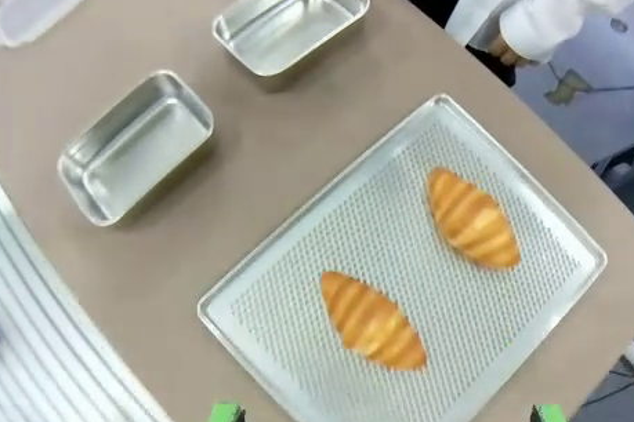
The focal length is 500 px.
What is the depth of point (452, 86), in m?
0.628
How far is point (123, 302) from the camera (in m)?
0.533
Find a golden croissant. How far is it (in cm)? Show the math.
Position in the image: (375, 328)
Endpoints: (323, 298), (424, 351)
Span in the image = √((424 − 323)² + (351 − 298)²) = 114 px
True span ≈ 12.3 cm
Depth = focal length × true span / span in the image = 500 × 12.3 / 114 = 53.9 cm
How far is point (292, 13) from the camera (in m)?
0.621
